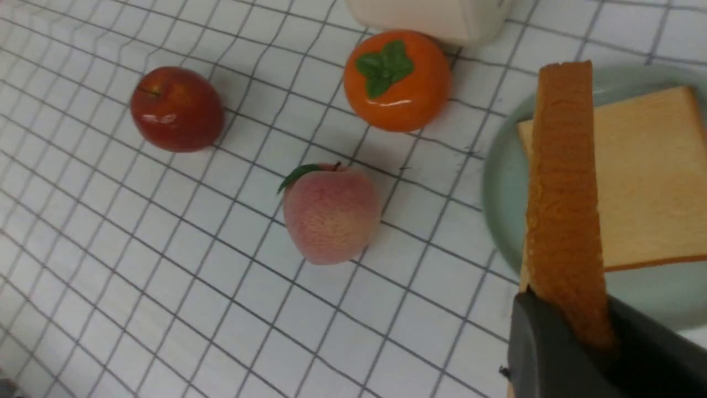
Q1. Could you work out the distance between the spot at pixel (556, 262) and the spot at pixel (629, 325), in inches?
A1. Roughly 0.7 in in a straight line.

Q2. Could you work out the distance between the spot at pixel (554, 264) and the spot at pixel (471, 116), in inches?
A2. Roughly 13.2 in in a straight line.

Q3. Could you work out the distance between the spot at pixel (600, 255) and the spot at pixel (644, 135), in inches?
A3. Roughly 10.5 in in a straight line.

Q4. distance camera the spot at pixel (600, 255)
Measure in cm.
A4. Its depth is about 10.5 cm.

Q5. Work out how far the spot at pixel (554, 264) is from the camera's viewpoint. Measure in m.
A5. 0.104 m.

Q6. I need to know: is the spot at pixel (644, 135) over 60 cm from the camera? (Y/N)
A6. N.

